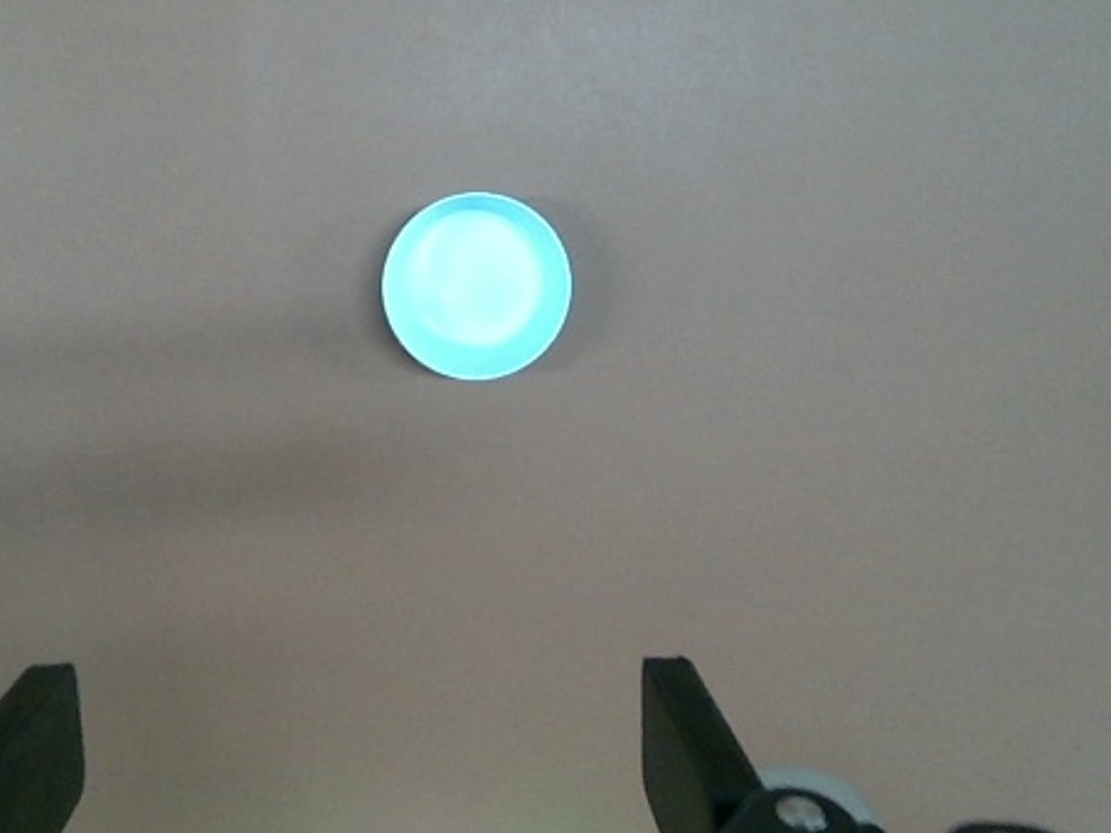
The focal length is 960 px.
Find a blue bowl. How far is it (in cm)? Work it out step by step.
Location: (479, 287)
Endpoints: (380, 287), (572, 287)
Apparent size = 572 - 380 = 192 px
Real size ≈ 12.4 cm
Distance from the camera = focal length × real size / apparent size = 960 × 12.4 / 192 = 62.0 cm
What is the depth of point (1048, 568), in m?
0.68
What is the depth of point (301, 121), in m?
0.63
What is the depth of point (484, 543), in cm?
68.1
